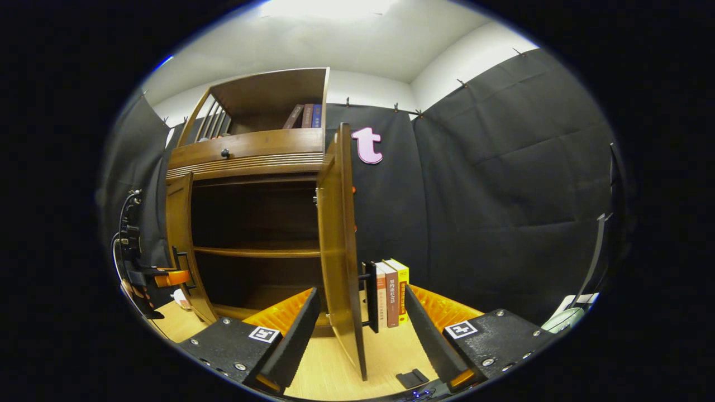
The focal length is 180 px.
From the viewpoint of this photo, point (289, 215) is 0.806 metres away.
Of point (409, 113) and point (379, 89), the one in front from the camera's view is point (409, 113).
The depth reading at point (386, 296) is 0.517 metres.
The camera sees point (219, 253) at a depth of 0.382 metres.
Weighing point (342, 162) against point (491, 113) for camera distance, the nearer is point (342, 162).
